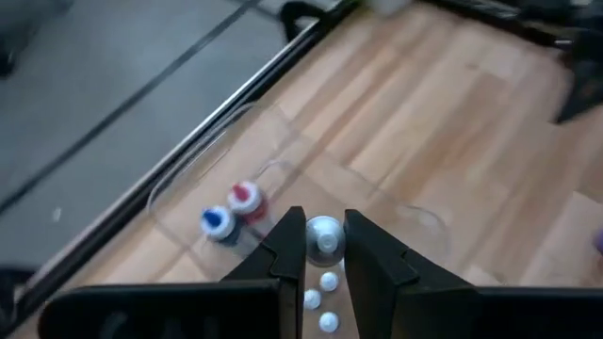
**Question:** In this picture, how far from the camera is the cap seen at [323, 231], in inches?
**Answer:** 4in

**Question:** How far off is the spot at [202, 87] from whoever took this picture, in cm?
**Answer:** 170cm

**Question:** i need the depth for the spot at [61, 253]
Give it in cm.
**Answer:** 39cm

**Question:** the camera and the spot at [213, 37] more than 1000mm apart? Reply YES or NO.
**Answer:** YES

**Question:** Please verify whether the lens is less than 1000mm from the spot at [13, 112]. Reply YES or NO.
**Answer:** NO

